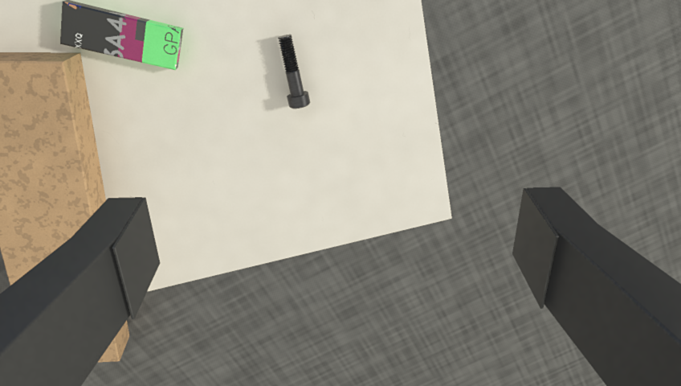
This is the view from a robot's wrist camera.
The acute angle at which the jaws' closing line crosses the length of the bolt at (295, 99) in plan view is 81°.
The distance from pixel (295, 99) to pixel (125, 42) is 92 millimetres.
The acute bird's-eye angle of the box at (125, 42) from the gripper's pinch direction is 16°.
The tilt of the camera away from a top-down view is 25°.
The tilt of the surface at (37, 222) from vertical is 90°.
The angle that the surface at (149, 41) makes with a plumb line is 90°.
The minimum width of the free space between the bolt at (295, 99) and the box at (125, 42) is 50 millimetres.
